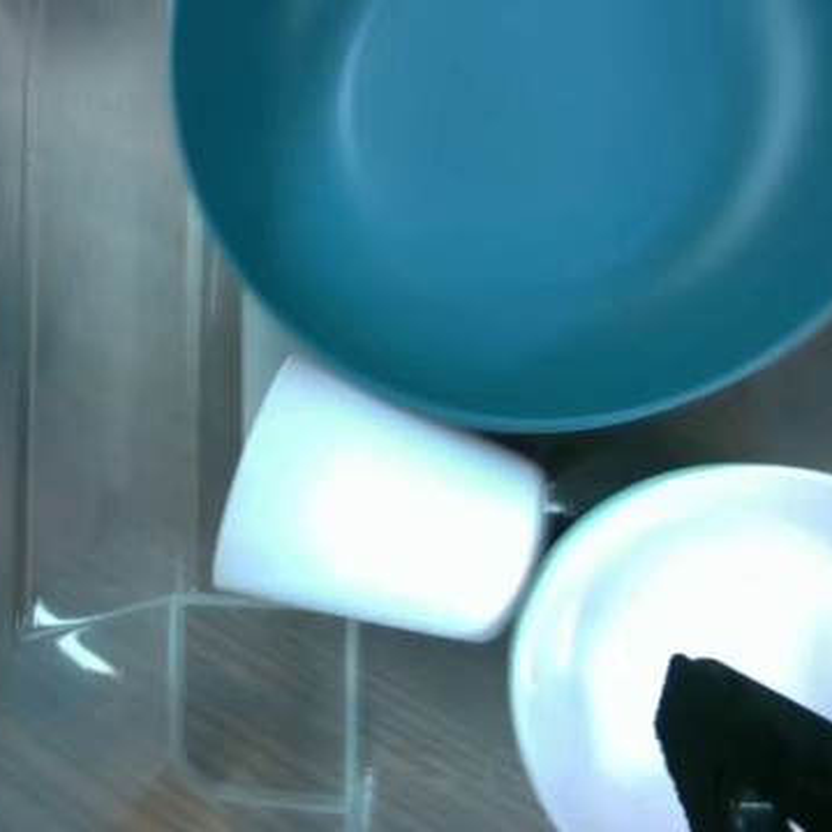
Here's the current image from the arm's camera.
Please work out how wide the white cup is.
5.9cm.

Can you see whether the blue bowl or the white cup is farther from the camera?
The blue bowl.

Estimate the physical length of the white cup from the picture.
8.4cm.

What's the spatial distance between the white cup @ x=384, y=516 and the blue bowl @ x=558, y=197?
11.8cm.

